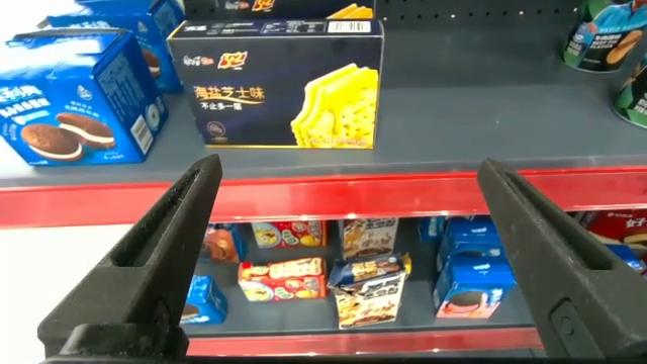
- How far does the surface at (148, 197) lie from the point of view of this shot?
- 28.0 centimeters.
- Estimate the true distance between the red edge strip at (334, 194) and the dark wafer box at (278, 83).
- 9.6 centimeters.
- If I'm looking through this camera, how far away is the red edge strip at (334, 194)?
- 27.0 centimeters.
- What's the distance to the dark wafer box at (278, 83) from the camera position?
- 24.0 centimeters.
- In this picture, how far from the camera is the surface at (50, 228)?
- 29.6 centimeters.
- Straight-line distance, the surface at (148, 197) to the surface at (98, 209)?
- 4.8 centimeters.
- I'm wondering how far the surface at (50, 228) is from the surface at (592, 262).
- 37.8 centimeters.
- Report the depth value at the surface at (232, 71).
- 23.6 centimeters.
